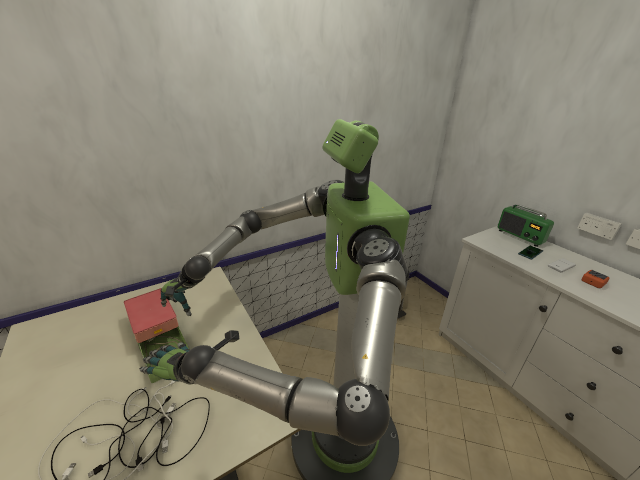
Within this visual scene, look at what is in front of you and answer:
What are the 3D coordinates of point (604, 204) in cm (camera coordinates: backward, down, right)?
(-154.3, -17.9, 143.9)

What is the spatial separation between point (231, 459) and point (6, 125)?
1318mm

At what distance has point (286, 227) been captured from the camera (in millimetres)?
1846

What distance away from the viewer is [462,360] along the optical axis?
2.010 metres

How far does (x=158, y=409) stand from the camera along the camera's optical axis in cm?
94.5

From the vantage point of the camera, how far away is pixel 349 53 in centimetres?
157.7

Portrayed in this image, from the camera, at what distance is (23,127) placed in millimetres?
1074

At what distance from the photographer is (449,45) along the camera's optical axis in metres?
1.890

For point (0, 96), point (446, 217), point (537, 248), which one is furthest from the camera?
point (446, 217)

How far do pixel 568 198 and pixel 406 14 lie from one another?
52.49 inches

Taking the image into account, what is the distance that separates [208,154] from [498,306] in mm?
1742

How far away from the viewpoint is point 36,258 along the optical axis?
1260 millimetres

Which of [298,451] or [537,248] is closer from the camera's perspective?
[298,451]

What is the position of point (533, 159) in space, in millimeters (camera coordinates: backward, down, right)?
(-1769, -467, 1238)

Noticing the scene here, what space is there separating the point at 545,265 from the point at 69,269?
7.443 feet

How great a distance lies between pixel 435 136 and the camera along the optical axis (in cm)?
217.6

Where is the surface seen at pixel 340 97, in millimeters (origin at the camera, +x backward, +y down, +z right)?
(-1659, -775, 111)

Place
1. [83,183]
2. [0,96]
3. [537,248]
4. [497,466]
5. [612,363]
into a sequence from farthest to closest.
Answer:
[537,248]
[497,466]
[612,363]
[83,183]
[0,96]

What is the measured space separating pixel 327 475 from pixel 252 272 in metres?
1.088

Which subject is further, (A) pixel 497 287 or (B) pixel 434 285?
(B) pixel 434 285

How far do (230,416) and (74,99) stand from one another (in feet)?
4.050

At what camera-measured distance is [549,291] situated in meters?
1.465

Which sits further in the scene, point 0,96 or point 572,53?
point 572,53
